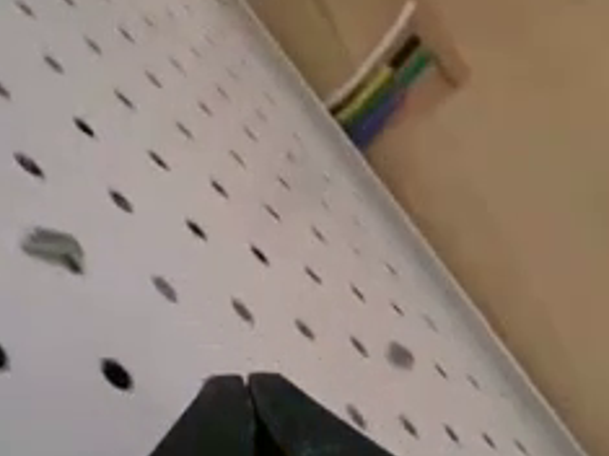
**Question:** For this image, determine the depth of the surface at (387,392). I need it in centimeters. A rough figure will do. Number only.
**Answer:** 22

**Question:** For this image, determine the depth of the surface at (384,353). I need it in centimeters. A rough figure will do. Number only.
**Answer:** 24

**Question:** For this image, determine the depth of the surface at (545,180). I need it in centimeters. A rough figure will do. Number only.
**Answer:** 33

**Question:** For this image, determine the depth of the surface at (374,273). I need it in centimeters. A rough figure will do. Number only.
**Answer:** 29

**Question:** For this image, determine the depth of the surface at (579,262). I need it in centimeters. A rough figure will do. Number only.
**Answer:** 32

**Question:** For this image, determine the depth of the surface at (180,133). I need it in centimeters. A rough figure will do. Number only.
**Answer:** 25

